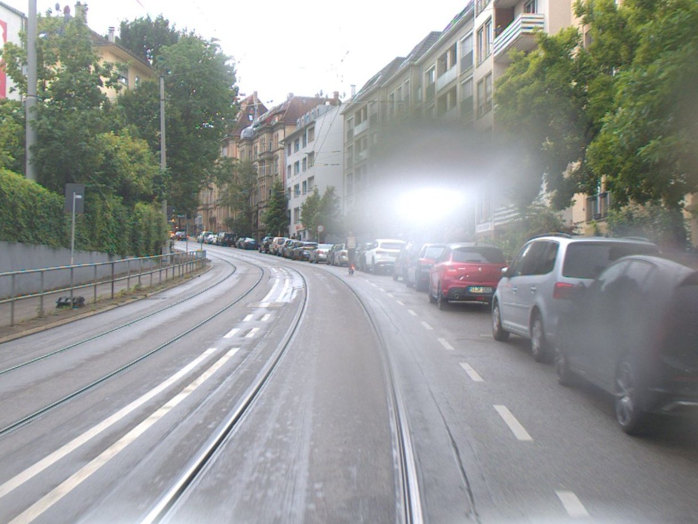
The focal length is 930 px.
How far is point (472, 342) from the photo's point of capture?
14498 millimetres

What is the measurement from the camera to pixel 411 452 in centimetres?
663

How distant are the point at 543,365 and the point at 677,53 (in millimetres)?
7010

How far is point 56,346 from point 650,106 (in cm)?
1130

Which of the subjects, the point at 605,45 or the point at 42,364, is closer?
the point at 42,364

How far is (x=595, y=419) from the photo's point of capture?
829 centimetres

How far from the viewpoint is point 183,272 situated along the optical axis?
126 ft

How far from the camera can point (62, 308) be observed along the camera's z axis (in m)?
19.8

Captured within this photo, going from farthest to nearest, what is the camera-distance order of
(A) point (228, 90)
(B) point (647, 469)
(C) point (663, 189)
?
(A) point (228, 90)
(C) point (663, 189)
(B) point (647, 469)

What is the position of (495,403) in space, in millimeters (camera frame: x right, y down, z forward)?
(1407, 1294, 8962)

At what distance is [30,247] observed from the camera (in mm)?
24466

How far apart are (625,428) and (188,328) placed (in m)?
10.1

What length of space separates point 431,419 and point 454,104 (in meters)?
60.3

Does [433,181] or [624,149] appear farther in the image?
[433,181]

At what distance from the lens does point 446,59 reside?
68.7m

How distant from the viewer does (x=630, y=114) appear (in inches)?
635

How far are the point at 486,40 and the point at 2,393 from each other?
1710 inches

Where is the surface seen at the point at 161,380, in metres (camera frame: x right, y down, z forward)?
(-2.10, 1.26, 10.40)

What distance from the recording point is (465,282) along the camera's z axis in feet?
68.3

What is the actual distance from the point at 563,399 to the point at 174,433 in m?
4.01

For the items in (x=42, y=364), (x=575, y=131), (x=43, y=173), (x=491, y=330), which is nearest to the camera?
(x=42, y=364)

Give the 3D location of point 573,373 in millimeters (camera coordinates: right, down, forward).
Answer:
(2442, 1149, 10161)

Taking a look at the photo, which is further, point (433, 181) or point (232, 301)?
point (433, 181)
